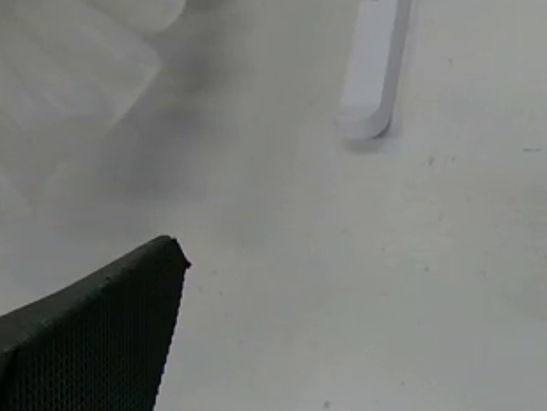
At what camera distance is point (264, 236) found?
478 millimetres

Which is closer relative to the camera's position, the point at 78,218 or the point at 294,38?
the point at 294,38

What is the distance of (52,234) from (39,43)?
209 mm

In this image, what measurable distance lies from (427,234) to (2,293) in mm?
363

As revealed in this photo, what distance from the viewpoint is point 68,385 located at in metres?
0.11

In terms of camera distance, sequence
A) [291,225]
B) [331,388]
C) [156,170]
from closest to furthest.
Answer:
1. [331,388]
2. [291,225]
3. [156,170]

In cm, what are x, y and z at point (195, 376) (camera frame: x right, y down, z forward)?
(-4.9, 11.2, 48.4)

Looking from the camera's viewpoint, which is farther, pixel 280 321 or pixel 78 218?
pixel 78 218

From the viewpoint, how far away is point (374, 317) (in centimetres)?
42.1

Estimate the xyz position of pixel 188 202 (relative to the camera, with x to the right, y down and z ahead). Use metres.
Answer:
(-0.059, -0.003, 0.520)

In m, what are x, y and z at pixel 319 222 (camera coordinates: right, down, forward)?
(0.031, 0.011, 0.456)

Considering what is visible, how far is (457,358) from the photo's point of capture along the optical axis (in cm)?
38.8

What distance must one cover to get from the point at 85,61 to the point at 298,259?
17.7cm

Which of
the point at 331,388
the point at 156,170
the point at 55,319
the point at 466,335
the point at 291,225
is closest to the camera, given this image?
the point at 55,319

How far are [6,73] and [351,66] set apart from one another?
0.20 m

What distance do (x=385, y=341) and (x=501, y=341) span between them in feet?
0.23

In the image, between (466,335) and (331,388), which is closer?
(466,335)

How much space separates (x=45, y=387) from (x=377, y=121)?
35.4 centimetres

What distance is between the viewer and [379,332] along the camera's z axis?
16.43 inches

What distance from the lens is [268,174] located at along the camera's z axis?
48.7 cm

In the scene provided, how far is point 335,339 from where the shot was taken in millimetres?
433

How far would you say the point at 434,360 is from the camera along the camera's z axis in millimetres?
395

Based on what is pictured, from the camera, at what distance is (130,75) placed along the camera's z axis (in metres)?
0.44
